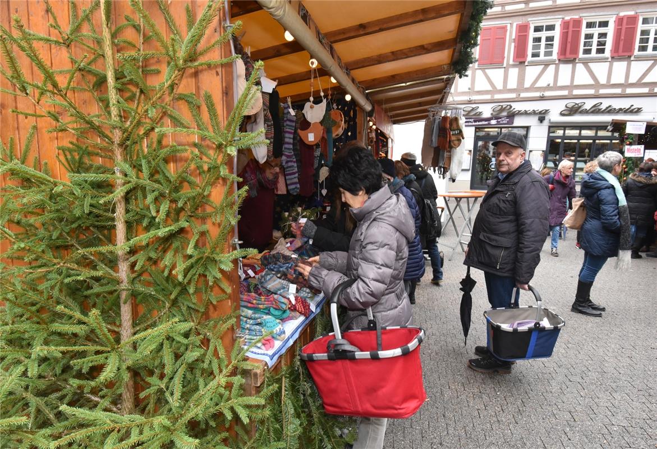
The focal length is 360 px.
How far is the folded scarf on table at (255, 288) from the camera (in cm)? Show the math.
Opposite edges: (239, 290), (267, 293)
Real size ≈ 18.5 cm
Apparent size = √((267 − 239)² + (293 − 290)²) = 28 px
Distance from the camera = focal length × real size / apparent size = 360 × 18.5 / 28 = 237.9 cm
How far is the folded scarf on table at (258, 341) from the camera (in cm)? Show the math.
Opposite edges: (236, 335), (275, 343)
Real size ≈ 20.3 cm
Apparent size = √((275 − 236)² + (343 − 335)²) = 40 px
Distance from the camera = focal length × real size / apparent size = 360 × 20.3 / 40 = 182.7 cm
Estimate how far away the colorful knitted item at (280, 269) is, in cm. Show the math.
Opposite edges: (265, 269), (294, 267)
Real size ≈ 21.1 cm
Apparent size = √((294 − 265)² + (269 − 267)²) = 29 px
Distance from the camera = focal length × real size / apparent size = 360 × 21.1 / 29 = 261.9 cm
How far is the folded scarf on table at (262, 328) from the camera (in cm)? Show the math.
Opposite edges: (240, 324), (284, 329)
Real size ≈ 24.5 cm
Apparent size = √((284 − 240)² + (329 − 324)²) = 44 px
Distance from the camera = focal length × real size / apparent size = 360 × 24.5 / 44 = 200.5 cm
